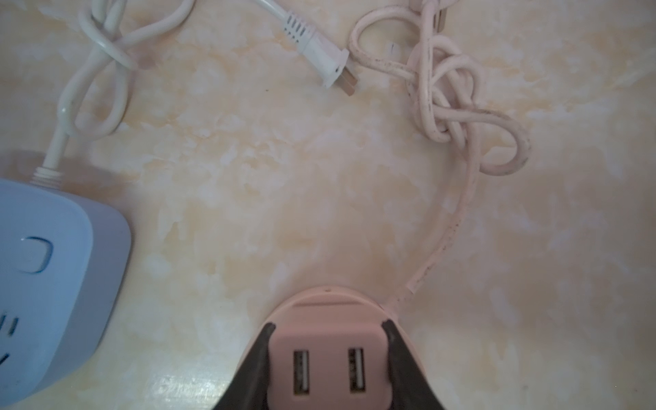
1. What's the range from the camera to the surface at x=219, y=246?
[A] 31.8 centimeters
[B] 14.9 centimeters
B
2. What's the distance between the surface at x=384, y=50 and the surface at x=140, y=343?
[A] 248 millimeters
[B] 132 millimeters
A
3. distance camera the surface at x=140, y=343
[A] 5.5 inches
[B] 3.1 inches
A
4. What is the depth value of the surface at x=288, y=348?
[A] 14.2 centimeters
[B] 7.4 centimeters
B
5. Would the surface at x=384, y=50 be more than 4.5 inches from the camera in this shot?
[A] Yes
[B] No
A
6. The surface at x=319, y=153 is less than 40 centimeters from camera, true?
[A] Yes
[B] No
A
